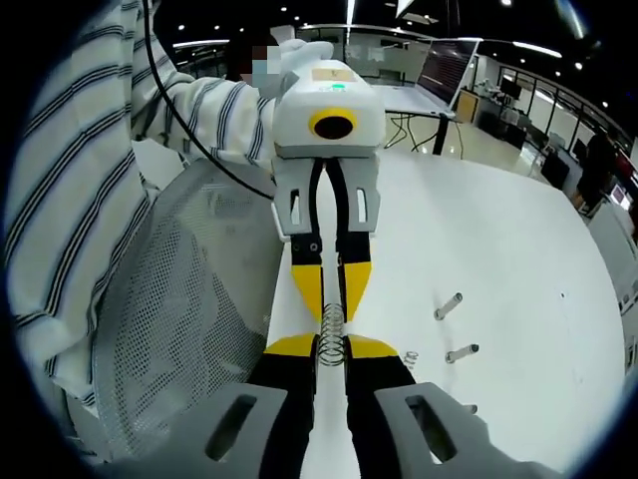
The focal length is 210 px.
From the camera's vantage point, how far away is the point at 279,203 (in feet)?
0.494

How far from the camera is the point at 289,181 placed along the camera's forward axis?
5.96 inches

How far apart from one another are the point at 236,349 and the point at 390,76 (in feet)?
20.132

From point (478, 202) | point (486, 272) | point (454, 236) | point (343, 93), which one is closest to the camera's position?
point (343, 93)

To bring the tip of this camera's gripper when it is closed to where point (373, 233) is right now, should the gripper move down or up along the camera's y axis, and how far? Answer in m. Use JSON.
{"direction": "up", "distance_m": 0.069}

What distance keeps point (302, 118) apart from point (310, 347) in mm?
122

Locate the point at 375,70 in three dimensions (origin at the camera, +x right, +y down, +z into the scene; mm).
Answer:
(1235, -4481, 3999)

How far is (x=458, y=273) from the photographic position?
0.289 meters

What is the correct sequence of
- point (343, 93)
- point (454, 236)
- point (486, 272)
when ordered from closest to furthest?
point (343, 93) → point (486, 272) → point (454, 236)

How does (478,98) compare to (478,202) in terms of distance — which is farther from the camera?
(478,98)

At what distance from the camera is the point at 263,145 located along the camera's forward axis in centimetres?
21.8

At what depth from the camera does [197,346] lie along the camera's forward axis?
0.607ft

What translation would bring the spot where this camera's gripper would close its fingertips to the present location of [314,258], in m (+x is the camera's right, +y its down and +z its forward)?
(-0.013, -0.051, 0.023)

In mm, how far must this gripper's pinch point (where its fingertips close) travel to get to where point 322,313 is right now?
27

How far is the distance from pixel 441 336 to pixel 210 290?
30.5cm

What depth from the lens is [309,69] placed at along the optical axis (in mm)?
94

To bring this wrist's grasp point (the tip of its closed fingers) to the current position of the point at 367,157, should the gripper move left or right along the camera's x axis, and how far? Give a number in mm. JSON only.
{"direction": "right", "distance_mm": 27}

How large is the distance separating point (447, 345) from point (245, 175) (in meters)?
0.383

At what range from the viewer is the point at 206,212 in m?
0.255

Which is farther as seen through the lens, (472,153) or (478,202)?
(472,153)

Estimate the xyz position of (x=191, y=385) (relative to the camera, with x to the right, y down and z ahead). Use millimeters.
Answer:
(-148, 156, 154)

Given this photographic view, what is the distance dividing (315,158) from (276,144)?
0.111 ft

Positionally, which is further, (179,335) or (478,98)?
(478,98)

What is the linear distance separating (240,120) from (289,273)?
218 mm

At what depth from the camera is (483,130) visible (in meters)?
3.074

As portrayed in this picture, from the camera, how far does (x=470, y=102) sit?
2978mm

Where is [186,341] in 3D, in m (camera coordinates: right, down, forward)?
(-0.155, 0.108, 0.175)
